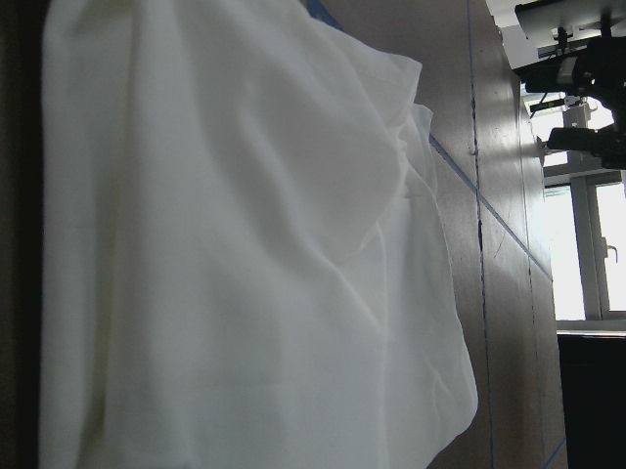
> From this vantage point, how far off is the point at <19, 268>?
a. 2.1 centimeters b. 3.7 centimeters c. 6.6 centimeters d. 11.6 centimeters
d. 11.6 centimeters
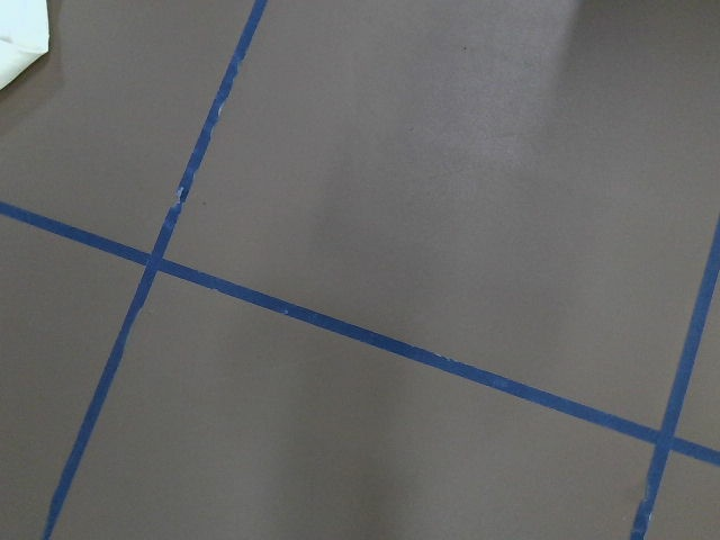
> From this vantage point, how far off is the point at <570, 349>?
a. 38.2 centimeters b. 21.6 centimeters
a. 38.2 centimeters
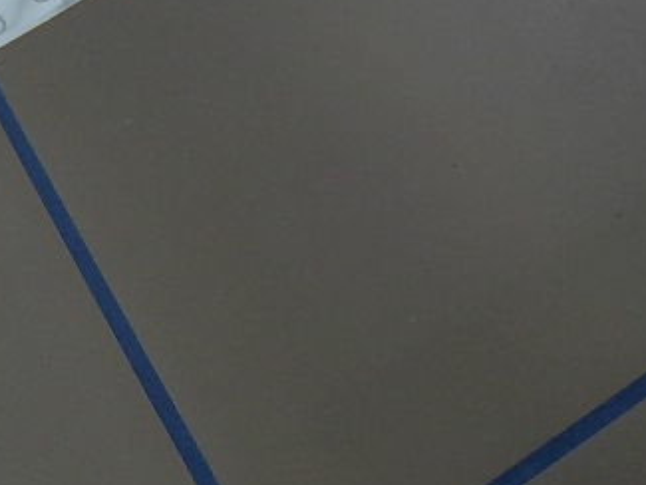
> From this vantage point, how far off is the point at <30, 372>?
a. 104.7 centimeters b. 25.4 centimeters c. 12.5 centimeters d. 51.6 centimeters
d. 51.6 centimeters
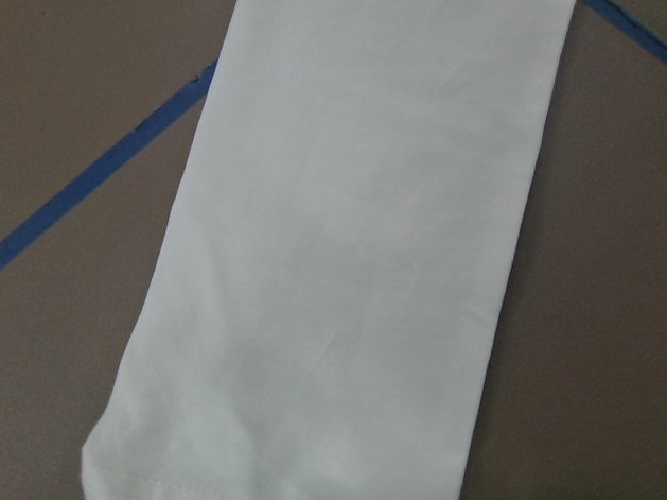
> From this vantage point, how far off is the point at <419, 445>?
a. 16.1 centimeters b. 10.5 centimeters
a. 16.1 centimeters
